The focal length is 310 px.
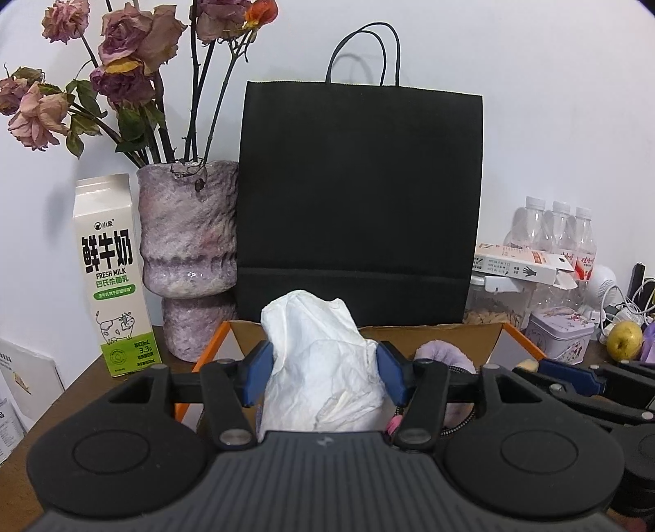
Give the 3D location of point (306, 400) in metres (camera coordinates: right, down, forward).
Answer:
(-0.008, 0.055, 0.123)

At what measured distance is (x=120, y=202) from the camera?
0.269m

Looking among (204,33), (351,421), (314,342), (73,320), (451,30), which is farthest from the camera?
(73,320)

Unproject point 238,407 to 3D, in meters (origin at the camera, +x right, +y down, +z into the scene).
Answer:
(-0.023, 0.036, 0.073)

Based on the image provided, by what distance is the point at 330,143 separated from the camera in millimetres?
282

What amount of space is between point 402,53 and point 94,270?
1.564 ft

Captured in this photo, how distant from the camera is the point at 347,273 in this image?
12.38 inches

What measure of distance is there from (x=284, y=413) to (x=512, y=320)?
339mm

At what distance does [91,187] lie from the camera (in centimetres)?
25.8

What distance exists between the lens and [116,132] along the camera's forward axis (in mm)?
264

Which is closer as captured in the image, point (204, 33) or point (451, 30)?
point (204, 33)

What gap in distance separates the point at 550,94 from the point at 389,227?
0.405 meters

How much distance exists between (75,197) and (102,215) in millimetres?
47

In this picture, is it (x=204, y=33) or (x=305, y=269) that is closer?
(x=204, y=33)

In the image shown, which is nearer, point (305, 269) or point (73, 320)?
point (305, 269)

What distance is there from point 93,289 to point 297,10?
453mm

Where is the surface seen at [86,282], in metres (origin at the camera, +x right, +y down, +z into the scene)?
(-0.257, 0.010, 0.256)

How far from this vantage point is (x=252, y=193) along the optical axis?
0.294m

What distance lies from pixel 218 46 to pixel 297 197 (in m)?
0.288

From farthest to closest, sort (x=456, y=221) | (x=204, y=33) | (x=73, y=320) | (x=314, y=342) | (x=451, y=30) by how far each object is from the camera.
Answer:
(x=73, y=320) → (x=451, y=30) → (x=456, y=221) → (x=204, y=33) → (x=314, y=342)

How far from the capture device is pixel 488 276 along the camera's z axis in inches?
12.33

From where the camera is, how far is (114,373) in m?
0.292

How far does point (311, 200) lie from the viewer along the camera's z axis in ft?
0.973
